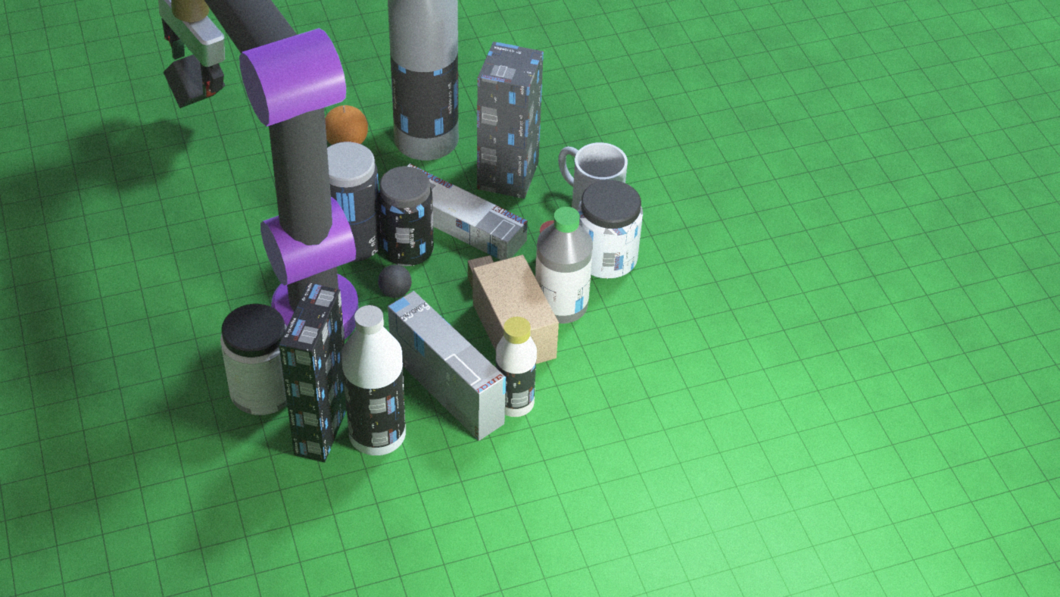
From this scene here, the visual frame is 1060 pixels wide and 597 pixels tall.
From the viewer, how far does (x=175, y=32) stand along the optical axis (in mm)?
2074

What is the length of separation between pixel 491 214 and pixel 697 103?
0.390 meters

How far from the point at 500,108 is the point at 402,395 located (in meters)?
0.421

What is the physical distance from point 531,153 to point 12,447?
739 millimetres

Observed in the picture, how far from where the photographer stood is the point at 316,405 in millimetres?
1756

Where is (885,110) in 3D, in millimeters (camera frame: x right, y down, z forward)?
(499, -264, 2261)

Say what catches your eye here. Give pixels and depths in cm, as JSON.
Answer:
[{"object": "box", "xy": [509, 119], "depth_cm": 202.6}]

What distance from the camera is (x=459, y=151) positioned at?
85.86 inches

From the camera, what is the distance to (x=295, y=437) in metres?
1.812

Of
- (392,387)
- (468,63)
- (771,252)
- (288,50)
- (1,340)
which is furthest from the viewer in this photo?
(468,63)

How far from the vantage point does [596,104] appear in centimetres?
225.1

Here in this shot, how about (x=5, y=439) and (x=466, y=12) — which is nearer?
(x=5, y=439)

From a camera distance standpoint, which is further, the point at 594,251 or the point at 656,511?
the point at 594,251

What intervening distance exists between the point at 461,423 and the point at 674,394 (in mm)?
257

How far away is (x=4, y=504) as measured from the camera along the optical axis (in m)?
1.786

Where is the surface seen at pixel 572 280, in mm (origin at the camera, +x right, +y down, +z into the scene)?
(50, -21, 1926)

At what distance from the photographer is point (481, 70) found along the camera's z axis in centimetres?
199.8

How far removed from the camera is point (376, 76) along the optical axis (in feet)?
7.472
